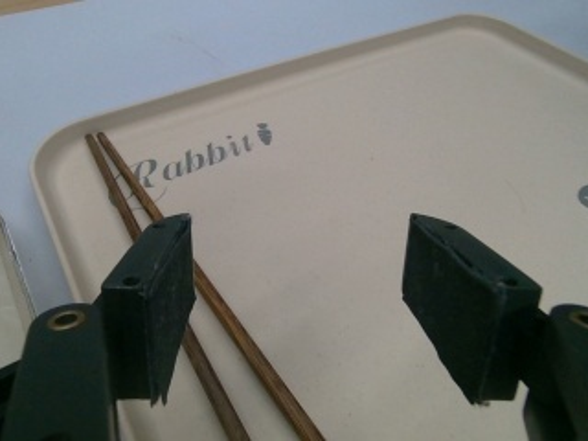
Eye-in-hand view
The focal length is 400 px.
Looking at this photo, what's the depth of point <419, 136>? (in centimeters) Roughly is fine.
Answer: 25
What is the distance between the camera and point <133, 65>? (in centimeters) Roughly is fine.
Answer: 27
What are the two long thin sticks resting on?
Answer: The two sticks are resting on the beige tray with rounded corners.
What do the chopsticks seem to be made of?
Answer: Brown wood
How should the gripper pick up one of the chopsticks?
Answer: Close the jaws gently across its thin width near the middle, taking care not to catch the other one beside it.
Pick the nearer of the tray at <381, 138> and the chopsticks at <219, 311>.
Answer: chopsticks
